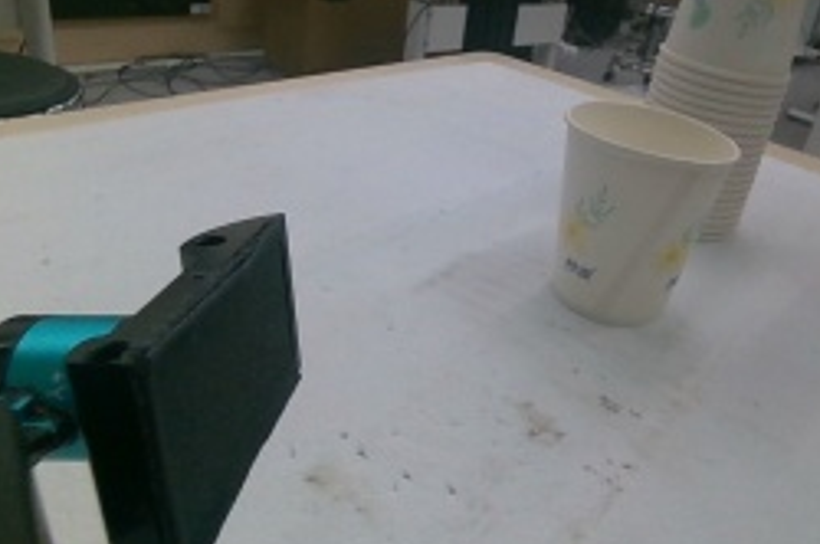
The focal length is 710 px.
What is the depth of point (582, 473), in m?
0.228
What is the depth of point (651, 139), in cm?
32.7
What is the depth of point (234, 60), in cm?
267.5
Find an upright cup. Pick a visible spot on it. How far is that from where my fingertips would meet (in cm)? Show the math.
Where the fingertips would meet: at (566, 295), depth ≈ 11.4 cm
Upright cup: at (637, 231), depth ≈ 28.4 cm
Forward = object depth − fingertip depth = 28.4 − 11.4 = 17.0 cm
Right of the fingertips ≈ 4.3 cm
Down from the fingertips ≈ -1.4 cm
Total distance = √(forward² + right² + down²) = √(17.0² + 4.3² + (-1.4)²) = 17.6 cm
